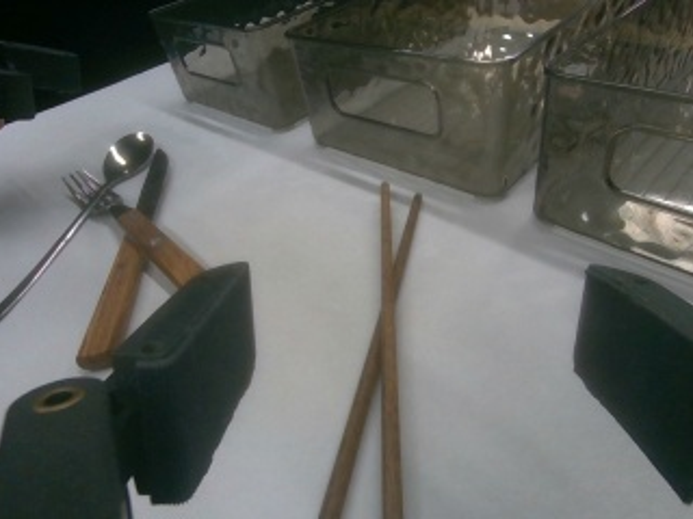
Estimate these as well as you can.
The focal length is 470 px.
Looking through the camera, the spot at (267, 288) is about 237 mm away.
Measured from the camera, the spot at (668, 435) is 71 mm away.
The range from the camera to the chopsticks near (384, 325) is 202 mm.
